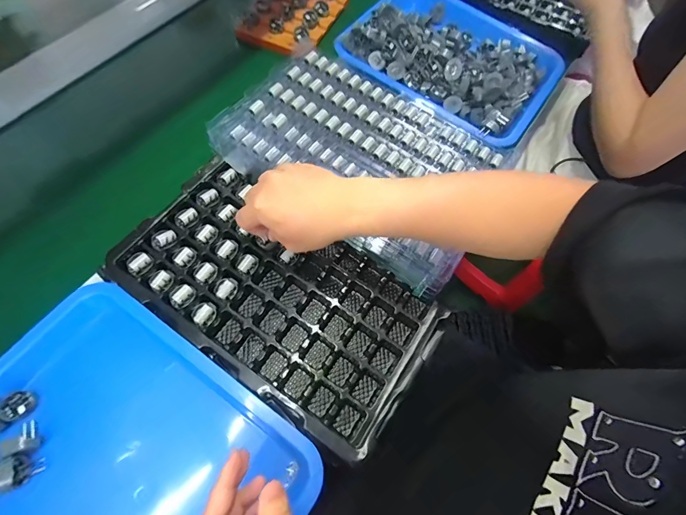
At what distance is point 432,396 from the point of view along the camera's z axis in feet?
1.458

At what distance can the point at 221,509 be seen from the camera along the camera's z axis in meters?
0.244

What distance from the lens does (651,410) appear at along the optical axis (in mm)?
228

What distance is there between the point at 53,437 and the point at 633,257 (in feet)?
1.995

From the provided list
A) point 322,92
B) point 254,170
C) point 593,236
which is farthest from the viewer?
point 322,92

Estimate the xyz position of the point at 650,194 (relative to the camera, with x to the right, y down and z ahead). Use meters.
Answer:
(0.256, -0.052, 0.281)

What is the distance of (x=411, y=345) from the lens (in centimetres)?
37.6

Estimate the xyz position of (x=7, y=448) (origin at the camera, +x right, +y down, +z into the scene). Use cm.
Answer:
(-32.9, 18.8, 33.2)

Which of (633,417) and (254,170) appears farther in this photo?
(254,170)

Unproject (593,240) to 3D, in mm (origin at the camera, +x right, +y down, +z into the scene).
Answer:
(204, -14, 275)

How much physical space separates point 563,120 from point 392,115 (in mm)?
500

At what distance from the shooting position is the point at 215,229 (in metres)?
0.419

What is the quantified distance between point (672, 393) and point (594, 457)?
7.0 cm

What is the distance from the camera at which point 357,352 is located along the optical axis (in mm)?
399

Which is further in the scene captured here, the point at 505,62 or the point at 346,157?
the point at 505,62

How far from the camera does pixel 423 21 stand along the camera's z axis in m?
0.573

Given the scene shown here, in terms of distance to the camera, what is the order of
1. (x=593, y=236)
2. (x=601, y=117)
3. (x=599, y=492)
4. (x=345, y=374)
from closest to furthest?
(x=599, y=492) → (x=593, y=236) → (x=345, y=374) → (x=601, y=117)

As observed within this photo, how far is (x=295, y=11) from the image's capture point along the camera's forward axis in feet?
2.059

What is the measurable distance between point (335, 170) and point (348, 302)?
6.95 inches

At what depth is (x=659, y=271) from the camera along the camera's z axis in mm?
239

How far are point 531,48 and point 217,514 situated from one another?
75.6cm

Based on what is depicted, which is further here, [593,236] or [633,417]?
[593,236]

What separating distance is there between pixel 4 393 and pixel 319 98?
1.646 feet
